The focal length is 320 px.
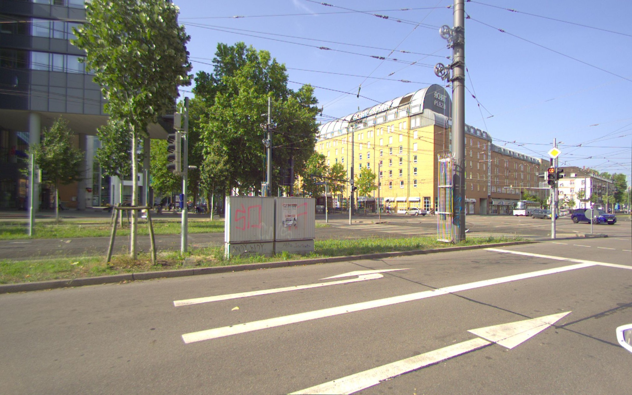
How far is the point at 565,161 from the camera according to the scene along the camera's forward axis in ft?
109

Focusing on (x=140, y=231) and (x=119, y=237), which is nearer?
(x=119, y=237)

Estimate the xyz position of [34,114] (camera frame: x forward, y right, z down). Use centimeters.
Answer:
(3178, -2782, -807)

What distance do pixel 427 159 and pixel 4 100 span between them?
68.9m

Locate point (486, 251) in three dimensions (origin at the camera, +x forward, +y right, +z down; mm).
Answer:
(9508, 4914, 1456)

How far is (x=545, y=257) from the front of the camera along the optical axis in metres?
8.73

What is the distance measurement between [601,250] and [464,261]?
19.2 ft

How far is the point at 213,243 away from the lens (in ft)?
35.9

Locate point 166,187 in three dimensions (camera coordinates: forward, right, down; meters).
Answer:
(69.55, -32.71, -2.56)

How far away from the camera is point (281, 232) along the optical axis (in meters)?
8.36

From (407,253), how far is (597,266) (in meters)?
4.28

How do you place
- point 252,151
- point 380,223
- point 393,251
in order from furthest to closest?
point 252,151 → point 380,223 → point 393,251

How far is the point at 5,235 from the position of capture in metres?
13.2

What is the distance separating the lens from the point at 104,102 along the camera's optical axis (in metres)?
6.17

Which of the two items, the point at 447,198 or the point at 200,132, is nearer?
the point at 447,198

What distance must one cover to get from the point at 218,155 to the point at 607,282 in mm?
30036

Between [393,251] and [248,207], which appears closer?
[248,207]

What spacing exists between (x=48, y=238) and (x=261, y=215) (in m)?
10.3

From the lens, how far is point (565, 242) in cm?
1209

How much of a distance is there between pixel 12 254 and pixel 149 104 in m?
5.54

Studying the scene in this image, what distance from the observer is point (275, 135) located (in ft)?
117

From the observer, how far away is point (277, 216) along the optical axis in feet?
27.1

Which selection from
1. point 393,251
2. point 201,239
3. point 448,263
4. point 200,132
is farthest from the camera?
point 200,132
